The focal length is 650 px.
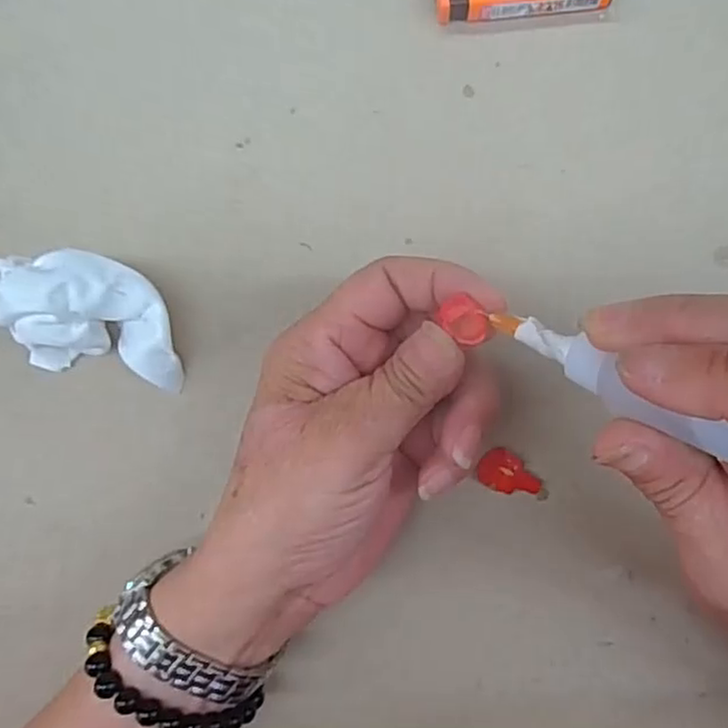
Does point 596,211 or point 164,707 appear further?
point 596,211

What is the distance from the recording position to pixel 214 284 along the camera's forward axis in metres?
0.283

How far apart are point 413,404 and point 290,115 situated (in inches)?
6.02

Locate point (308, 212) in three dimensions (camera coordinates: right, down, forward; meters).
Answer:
(-0.022, -0.065, 0.289)

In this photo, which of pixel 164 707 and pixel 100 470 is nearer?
pixel 164 707

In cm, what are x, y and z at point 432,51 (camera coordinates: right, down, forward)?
(3.3, -14.2, 29.7)

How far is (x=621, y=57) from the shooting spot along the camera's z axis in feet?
0.959

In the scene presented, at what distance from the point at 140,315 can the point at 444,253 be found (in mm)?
127

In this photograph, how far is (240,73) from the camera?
29.9 centimetres

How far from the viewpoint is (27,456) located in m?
0.286

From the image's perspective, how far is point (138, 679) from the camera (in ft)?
0.751

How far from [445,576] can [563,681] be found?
6.8 centimetres

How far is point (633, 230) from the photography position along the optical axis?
0.279m

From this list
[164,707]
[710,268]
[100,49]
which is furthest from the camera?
[100,49]

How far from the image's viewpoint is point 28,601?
0.283 metres

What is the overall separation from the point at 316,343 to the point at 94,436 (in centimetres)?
12.3

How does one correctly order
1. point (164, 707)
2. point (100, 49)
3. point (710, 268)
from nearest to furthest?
point (164, 707) < point (710, 268) < point (100, 49)

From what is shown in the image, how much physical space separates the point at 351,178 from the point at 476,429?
0.133m

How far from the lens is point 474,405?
220mm

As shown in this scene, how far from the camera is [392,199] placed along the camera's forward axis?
290mm

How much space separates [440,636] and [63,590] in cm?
15.3

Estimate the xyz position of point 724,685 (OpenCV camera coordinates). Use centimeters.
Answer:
(15.5, 13.8, 26.1)

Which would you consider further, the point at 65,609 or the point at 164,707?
the point at 65,609
